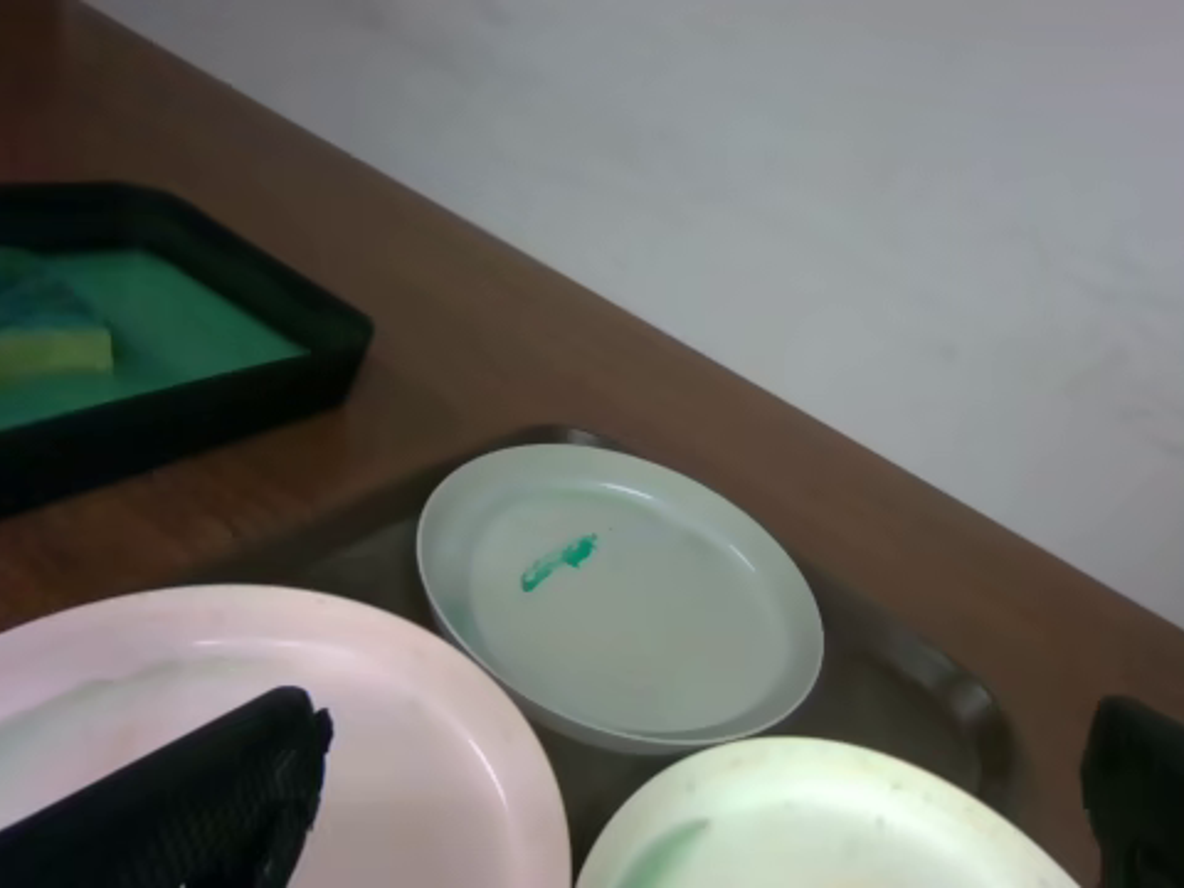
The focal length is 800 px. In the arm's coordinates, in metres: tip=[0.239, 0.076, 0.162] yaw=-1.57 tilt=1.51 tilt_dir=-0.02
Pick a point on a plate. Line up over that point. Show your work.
Plate: at (620, 593)
Where the gripper would land: below the image
Offset right in the image ≈ 0.024 m
Offset up in the image ≈ 0.235 m
Image right, in the arm's axes = (cos(yaw), sin(yaw)) = (cos(-1.57), sin(-1.57)) = (0.001, -1.000)
Image up, in the arm's axes = (-sin(yaw), cos(yaw)) = (1.000, 0.001)
Move = offset right · image right + offset up · image up = 0.024 · (0.001, -1.000) + 0.235 · (1.000, 0.001) = (0.235, -0.024) m
Goal = tip + move = (0.239, 0.076) + (0.235, -0.024) = (0.474, 0.052) m
Distance to move = √(0.235² + (-0.024)²) = 0.236 m
Lined up already (within 0.02 m)? 0.236 ≥ 0.02, so no
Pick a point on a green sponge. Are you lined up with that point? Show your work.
Green sponge: at (6, 329)
Where the gripper would land: below the image
Offset right in the image ≈ -0.259 m
Offset up in the image ≈ 0.246 m
Image right, in the arm's axes = (cos(yaw), sin(yaw)) = (cos(-1.57), sin(-1.57)) = (0.001, -1.000)
Image up, in the arm's axes = (-sin(yaw), cos(yaw)) = (1.000, 0.001)
Move = offset right · image right + offset up · image up = -0.259 · (0.001, -1.000) + 0.246 · (1.000, 0.001) = (0.246, 0.259) m
Goal = tip + move = (0.239, 0.076) + (0.246, 0.259) = (0.485, 0.335) m
Distance to move = √(0.246² + 0.259²) = 0.357 m
Lined up (within 0.02 m)? 0.357 ≥ 0.02, so no
